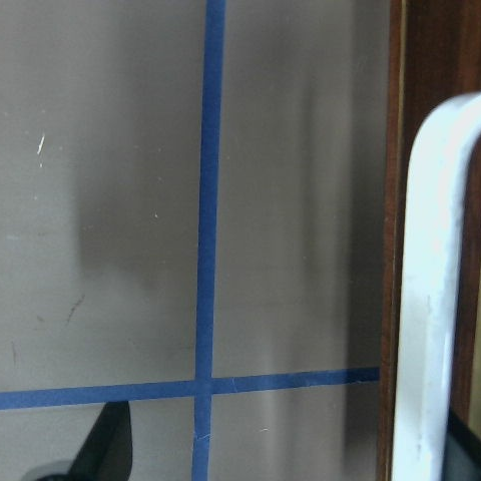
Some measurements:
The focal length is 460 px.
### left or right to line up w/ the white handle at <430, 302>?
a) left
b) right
b)

